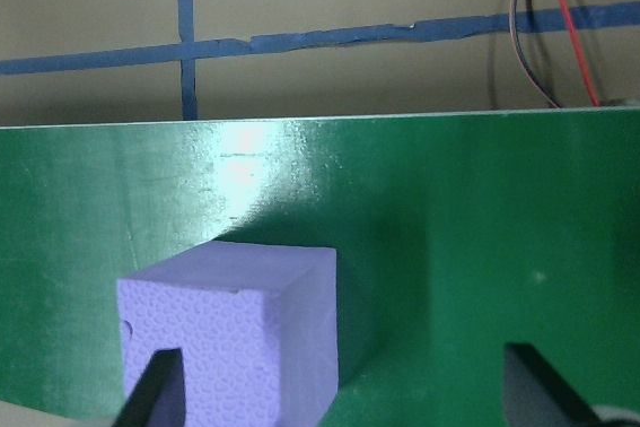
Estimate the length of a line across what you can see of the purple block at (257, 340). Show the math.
True span: about 8.1 cm
Opposite edges: (122, 340), (335, 340)
Span in pixels = 335 - 122 = 213 px
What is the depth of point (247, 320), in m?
0.171
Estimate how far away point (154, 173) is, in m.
0.241
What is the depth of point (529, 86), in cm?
24.3
